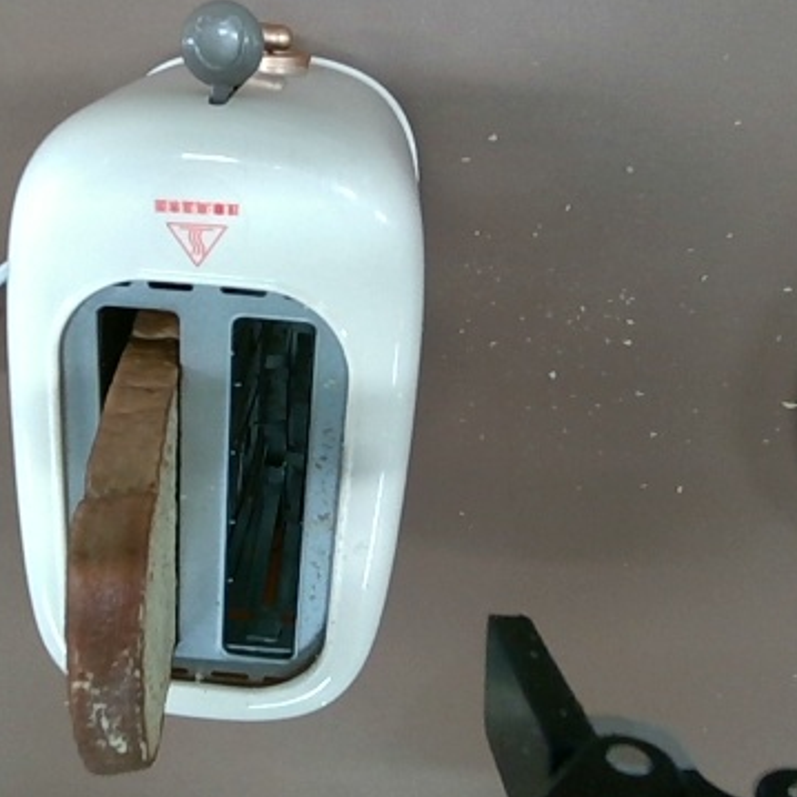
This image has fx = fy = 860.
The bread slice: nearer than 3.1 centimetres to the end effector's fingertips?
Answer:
no
